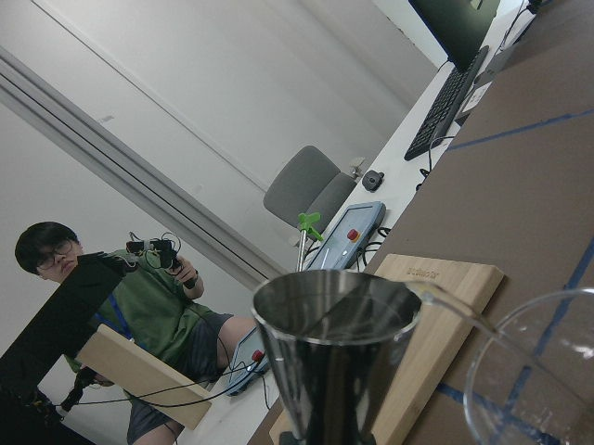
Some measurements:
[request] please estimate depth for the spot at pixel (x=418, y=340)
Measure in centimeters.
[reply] approx. 49.1 cm
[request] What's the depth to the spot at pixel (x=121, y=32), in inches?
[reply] approx. 97.4 in
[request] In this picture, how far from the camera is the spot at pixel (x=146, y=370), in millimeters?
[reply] approx. 1225 mm
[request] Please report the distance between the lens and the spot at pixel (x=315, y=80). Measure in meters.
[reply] approx. 2.808 m
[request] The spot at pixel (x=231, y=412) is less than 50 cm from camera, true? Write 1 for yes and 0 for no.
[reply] 0
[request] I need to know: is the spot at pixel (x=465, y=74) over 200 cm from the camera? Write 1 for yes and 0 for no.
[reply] 0
